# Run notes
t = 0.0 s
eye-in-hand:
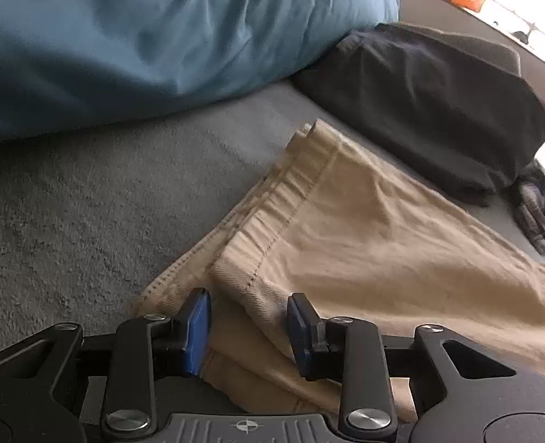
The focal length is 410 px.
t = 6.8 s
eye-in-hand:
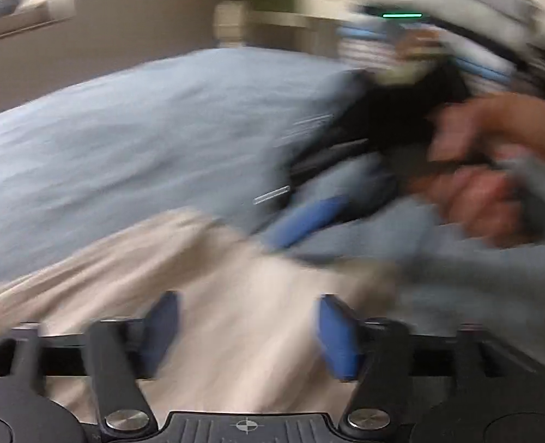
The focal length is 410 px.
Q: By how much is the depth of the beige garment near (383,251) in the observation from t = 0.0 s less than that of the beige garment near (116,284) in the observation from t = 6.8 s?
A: 5.3 centimeters
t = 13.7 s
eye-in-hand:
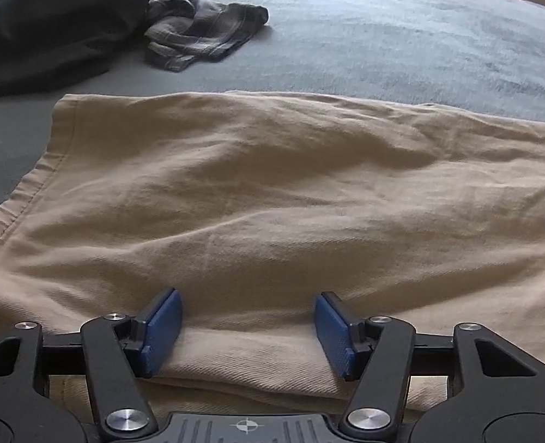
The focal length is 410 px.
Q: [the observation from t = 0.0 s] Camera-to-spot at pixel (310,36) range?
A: 39.3 centimeters
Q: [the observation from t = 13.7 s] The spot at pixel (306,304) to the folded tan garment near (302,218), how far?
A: 4.2 centimeters
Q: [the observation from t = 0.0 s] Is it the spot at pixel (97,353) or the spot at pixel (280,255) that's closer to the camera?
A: The spot at pixel (97,353)
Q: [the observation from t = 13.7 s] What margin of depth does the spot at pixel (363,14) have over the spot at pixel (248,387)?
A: 35.7 centimeters
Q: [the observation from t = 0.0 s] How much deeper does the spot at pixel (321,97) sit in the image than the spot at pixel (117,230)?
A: 19.8 centimeters
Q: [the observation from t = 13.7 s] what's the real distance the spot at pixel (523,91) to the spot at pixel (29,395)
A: 44.2 centimeters
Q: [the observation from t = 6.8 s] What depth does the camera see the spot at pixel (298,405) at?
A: 20.4 centimeters
